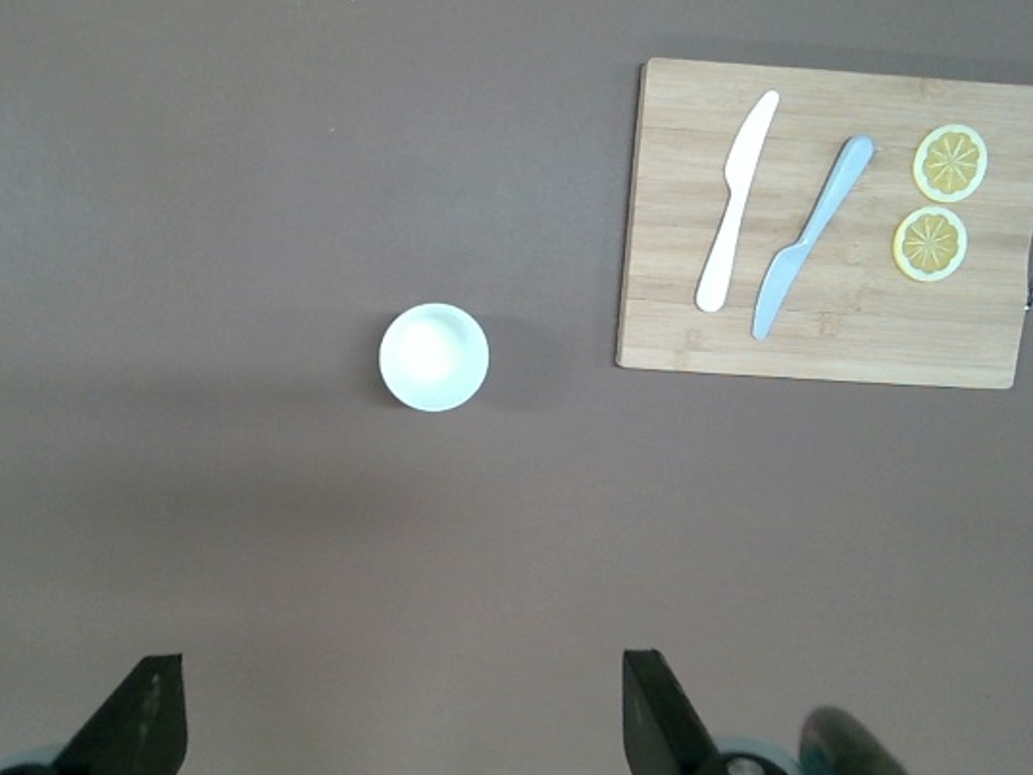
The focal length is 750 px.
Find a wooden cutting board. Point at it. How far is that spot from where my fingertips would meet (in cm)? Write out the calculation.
Where the fingertips would meet: at (403, 664), depth ≈ 16.4 cm
Wooden cutting board: at (856, 322), depth ≈ 60.2 cm
Forward = object depth - fingertip depth = 60.2 - 16.4 = 43.8 cm
Right of the fingertips ≈ 34.0 cm
Down from the fingertips ≈ -11.8 cm
Distance = √(forward² + right² + down²) = √(43.8² + 34.0² + (-11.8)²) = 56.7 cm
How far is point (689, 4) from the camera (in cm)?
57.4
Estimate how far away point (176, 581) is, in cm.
62.6
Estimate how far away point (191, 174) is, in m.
0.582
